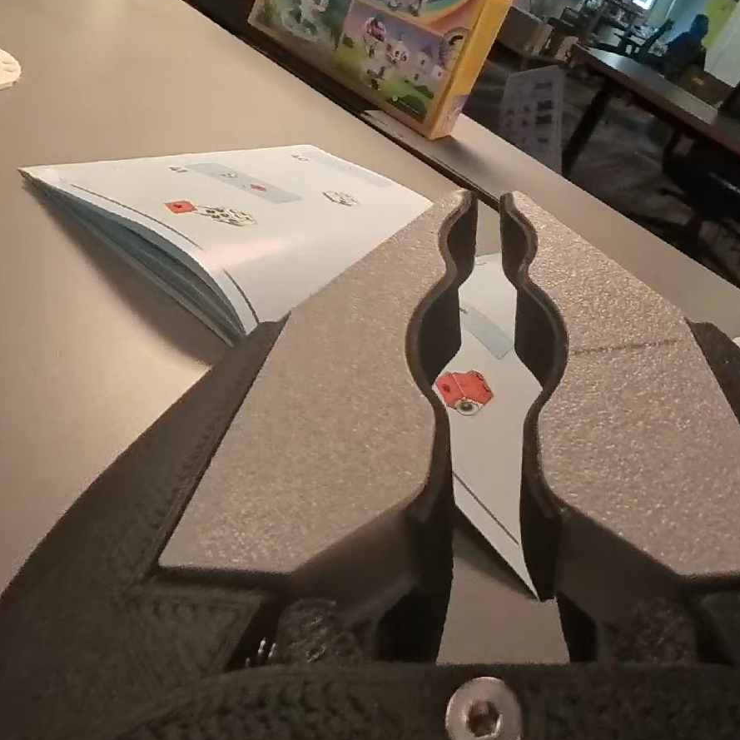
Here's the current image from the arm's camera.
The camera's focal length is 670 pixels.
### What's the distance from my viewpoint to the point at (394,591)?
Around 79 mm.

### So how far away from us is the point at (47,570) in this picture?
Roughly 76 mm from the viewpoint.

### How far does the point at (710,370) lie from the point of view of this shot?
The point at (710,370) sits about 82 mm away.

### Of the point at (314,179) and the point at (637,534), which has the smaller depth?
The point at (637,534) sits closer.

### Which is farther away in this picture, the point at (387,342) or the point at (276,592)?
Looks like the point at (387,342).

